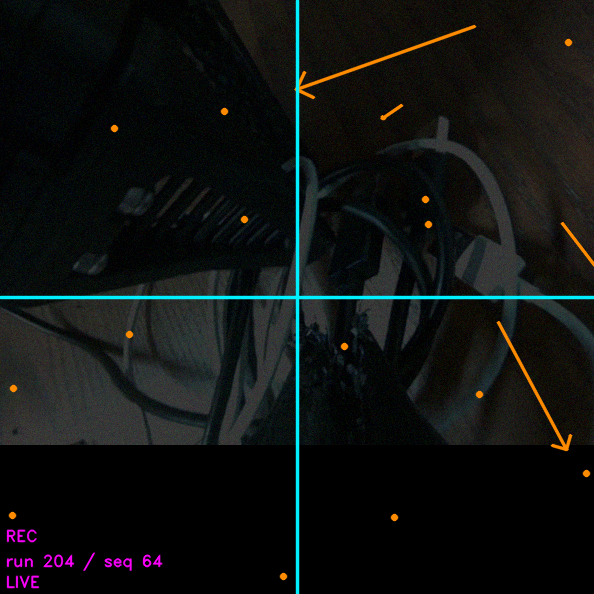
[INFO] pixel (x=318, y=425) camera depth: 6 cm.
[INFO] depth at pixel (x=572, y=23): 11 cm.
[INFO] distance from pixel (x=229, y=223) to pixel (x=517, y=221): 8 cm.
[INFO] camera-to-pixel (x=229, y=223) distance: 10 cm.
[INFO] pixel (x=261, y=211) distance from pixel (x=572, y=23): 10 cm.
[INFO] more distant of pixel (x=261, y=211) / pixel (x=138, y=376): Pixel (x=138, y=376).
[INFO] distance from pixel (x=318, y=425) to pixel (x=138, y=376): 15 cm.
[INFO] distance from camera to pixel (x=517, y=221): 11 cm.
